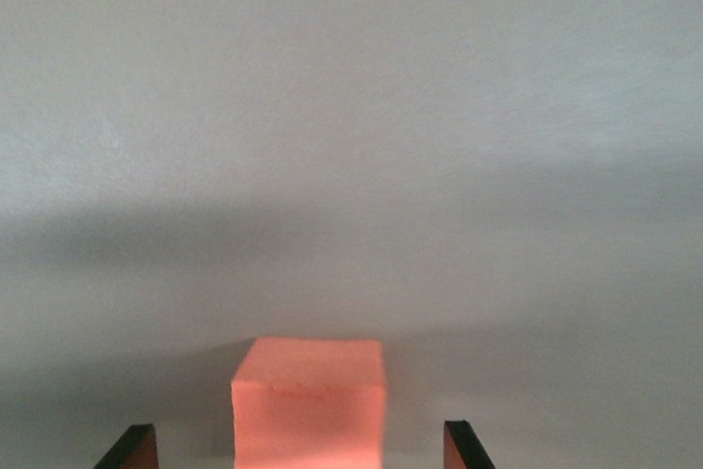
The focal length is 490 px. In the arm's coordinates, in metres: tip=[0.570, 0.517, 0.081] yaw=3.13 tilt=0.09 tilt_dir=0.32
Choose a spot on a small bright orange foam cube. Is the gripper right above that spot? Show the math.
Small bright orange foam cube: pixel (309, 429)
Spot straight below the gripper: (309, 399)
Offset right in the image ≈ -0.001 m
Offset up in the image ≈ -0.013 m
Image right, in the arm's axes = (cos(yaw), sin(yaw)) = (cos(3.13), sin(3.13)) = (-1.000, 0.012)
Image up, in the arm's axes = (-sin(yaw), cos(yaw)) = (-0.012, -1.000)
Move = offset right * image right + offset up * image up = -0.001 * (-1.000, 0.012) + (-0.013) * (-0.012, -1.000) = (0.001, 0.013) m
Goal = tip + move = (0.570, 0.517) + (0.001, 0.013) = (0.571, 0.530) m
Distance to move = sqrt(0.001^2 + 0.013^2) = 0.013 m
Lined up (within 0.02 m)? 0.013 < 0.02, so yes
